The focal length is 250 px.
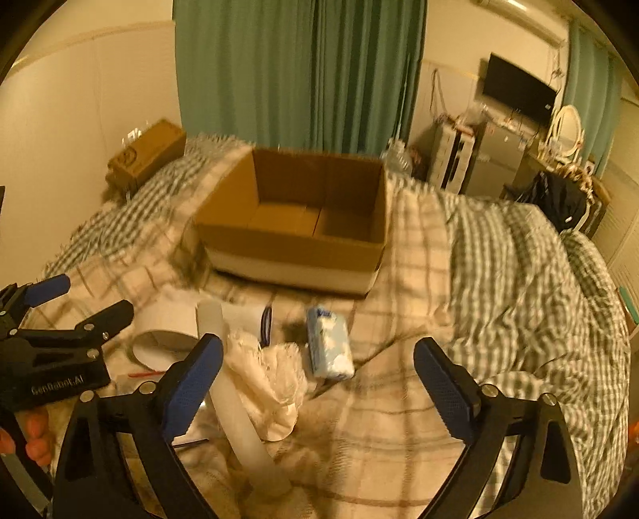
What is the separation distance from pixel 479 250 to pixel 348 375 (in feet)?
0.955

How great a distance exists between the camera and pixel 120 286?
0.241 metres

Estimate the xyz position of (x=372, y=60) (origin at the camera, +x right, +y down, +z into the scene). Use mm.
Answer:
(458, -1791, 1522)

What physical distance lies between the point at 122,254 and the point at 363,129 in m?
2.276

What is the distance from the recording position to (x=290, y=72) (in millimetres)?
1361

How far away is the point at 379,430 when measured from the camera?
14.5 cm

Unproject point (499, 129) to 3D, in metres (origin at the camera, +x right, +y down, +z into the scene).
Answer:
(1.331, -1.028, 1.239)

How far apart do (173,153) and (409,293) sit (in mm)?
636

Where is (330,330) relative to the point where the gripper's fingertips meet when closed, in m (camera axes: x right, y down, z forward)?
(0.010, 0.025, 0.109)

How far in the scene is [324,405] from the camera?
7.23 inches

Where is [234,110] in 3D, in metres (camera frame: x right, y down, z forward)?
(-0.426, -0.792, 1.001)

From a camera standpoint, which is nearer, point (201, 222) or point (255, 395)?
point (255, 395)

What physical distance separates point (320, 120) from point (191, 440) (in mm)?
2413

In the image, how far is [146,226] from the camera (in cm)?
32.1

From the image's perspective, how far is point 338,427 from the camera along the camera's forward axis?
0.148 meters

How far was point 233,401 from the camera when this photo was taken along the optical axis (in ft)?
0.446

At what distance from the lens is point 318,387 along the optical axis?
224 mm

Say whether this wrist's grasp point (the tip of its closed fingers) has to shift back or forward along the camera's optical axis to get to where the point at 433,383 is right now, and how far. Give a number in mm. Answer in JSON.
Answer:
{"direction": "back", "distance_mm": 46}

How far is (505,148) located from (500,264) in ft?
5.724

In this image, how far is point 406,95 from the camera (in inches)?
65.73

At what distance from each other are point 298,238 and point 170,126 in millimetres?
564

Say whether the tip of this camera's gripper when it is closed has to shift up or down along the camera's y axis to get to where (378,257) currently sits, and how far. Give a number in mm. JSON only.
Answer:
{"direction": "up", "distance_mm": 47}

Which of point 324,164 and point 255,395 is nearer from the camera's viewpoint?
point 255,395

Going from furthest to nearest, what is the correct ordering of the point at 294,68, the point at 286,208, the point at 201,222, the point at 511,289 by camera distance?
the point at 294,68 → the point at 286,208 → the point at 511,289 → the point at 201,222

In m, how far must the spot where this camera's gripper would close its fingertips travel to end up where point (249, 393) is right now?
0.072

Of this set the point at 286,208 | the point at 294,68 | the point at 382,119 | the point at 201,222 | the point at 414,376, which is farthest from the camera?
the point at 382,119

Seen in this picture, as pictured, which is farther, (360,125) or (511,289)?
(360,125)
